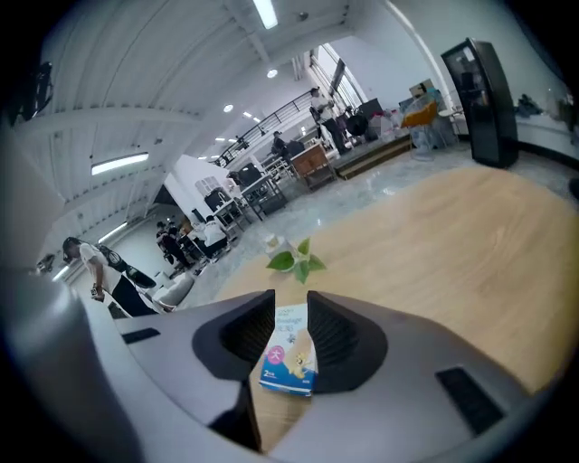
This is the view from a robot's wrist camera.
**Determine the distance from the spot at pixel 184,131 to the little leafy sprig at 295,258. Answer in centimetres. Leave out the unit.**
397.7

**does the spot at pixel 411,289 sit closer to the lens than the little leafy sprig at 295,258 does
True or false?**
true

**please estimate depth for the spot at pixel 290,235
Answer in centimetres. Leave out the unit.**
168.1

